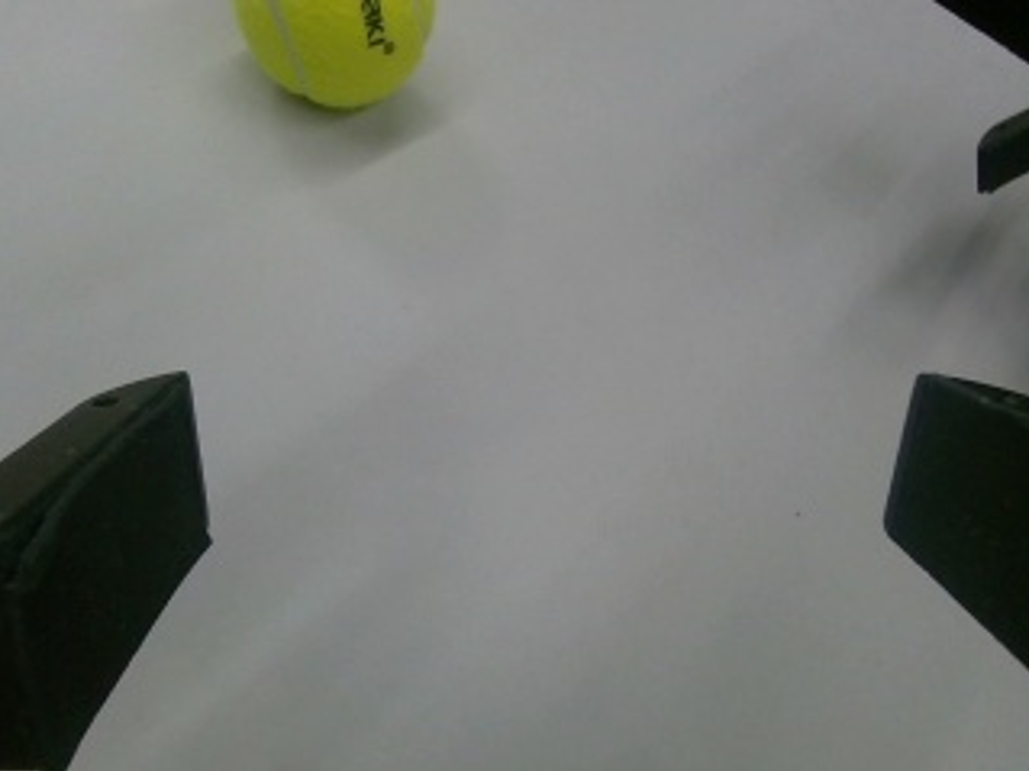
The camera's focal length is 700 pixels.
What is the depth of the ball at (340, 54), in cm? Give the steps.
Actual size ≈ 5.5 cm
Edge pixels: (253, 54), (424, 54)
Size in pixels = 424 − 253 = 171 px
Distance = focal length × actual size ÷ size in pixels = 700 × 5.5 ÷ 171 = 22.5 cm
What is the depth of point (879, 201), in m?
0.308
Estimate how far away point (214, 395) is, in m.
0.195
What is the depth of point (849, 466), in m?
0.236
